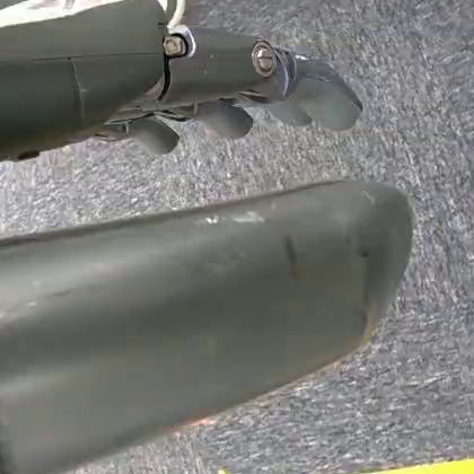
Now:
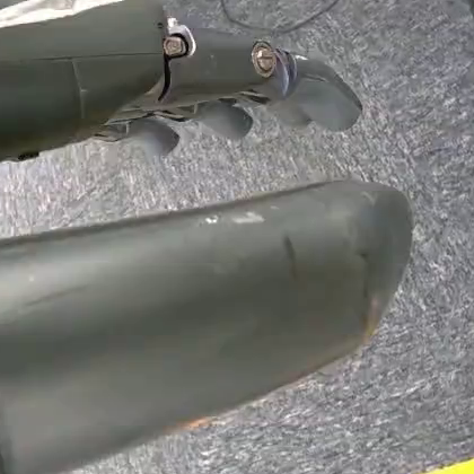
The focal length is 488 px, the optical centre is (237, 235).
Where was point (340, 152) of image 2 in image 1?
[387, 127]
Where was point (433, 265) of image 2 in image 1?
[472, 257]
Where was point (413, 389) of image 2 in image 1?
[432, 380]
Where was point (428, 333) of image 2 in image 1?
[455, 326]
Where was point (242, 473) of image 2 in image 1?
[245, 437]
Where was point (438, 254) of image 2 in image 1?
out of view
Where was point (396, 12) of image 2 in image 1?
out of view
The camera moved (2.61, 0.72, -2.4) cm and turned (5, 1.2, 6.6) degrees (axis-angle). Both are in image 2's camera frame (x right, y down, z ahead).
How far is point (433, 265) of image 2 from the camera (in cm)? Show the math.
Match in image 1: (472, 257)
Lens distortion: small
Corrected for the turn = (472, 257) rotated by (-5, -1.2, -6.6) degrees = (464, 273)
Shift in x = 464 - 433 = 31 px
Pixels from centre = 464 - 237 = 227 px
Depth = (focal length · move right - pixels from centre · move ahead) / shift = (488 · 2.61 - 227 · (-2.4)) / 31 = (1273.68 - (-544.8)) / 31 = 1818.48 / 31 = 58.7 cm
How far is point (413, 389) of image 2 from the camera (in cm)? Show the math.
Match in image 1: (432, 380)
Lens distortion: small
Corrected for the turn = (432, 380) rotated by (-5, -1.2, -6.6) degrees = (444, 403)
Shift in x = 444 - 413 = 31 px
Pixels from centre = 444 - 237 = 207 px
Depth = (focal length · move right - pixels from centre · move ahead) / shift = (488 · 2.61 - 207 · (-2.4)) / 31 = (1273.68 - (-496.8)) / 31 = 1770.48 / 31 = 57.1 cm
